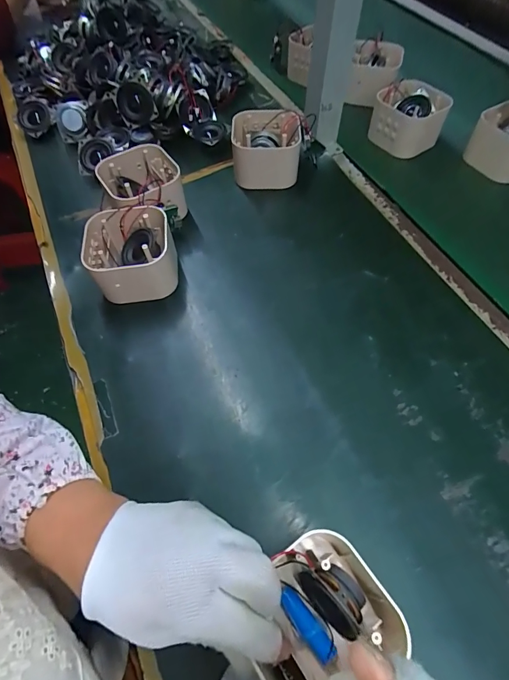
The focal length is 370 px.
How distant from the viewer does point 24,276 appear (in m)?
1.246

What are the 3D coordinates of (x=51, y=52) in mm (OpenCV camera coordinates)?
(-359, -508, 653)

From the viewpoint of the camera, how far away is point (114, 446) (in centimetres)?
34.2

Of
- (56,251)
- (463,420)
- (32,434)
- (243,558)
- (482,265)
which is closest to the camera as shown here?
(243,558)

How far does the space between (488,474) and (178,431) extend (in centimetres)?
27.5

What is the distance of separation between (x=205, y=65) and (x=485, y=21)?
64.2 cm

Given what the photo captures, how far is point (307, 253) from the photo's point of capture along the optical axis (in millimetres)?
449

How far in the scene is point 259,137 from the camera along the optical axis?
484 millimetres

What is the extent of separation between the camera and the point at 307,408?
1.168ft

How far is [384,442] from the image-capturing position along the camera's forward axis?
1.104 ft

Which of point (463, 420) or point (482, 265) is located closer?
point (463, 420)

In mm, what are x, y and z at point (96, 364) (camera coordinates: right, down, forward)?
(-164, 26, 384)

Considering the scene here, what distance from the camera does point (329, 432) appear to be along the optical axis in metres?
0.344

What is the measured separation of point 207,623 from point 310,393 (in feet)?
0.673

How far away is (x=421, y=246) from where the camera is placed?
0.453m

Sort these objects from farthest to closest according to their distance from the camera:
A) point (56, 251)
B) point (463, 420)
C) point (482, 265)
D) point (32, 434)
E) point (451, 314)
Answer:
point (482, 265)
point (56, 251)
point (451, 314)
point (463, 420)
point (32, 434)

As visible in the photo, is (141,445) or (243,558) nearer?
(243,558)

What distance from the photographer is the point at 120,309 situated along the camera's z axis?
0.425 m

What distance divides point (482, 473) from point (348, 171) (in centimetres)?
41.8

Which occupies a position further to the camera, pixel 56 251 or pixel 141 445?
pixel 56 251

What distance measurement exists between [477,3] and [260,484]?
41.22 inches

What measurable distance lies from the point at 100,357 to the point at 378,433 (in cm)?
28.8

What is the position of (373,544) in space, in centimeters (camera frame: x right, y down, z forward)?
(9.5, 16.4, 29.8)
